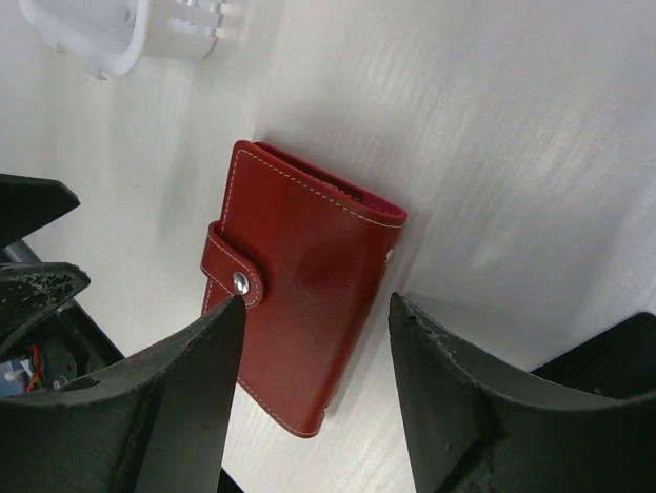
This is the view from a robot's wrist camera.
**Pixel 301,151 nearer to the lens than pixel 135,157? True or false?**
True.

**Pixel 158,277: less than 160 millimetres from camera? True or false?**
False.

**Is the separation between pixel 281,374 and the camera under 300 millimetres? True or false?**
True.

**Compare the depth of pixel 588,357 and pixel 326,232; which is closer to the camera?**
For pixel 588,357 versus pixel 326,232, closer to the camera is pixel 588,357.

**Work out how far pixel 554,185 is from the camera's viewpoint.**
The distance between the lens and pixel 554,185 is 114 millimetres.

